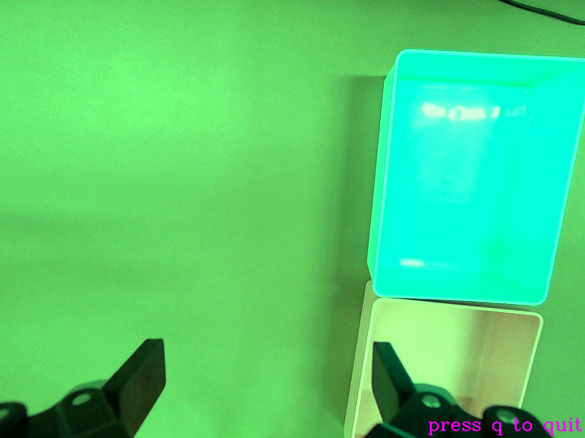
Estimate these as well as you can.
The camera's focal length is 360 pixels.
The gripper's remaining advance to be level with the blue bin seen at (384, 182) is 30.7 centimeters.
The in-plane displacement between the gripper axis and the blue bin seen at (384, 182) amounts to 13.1 centimeters to the right and 7.4 centimeters up.
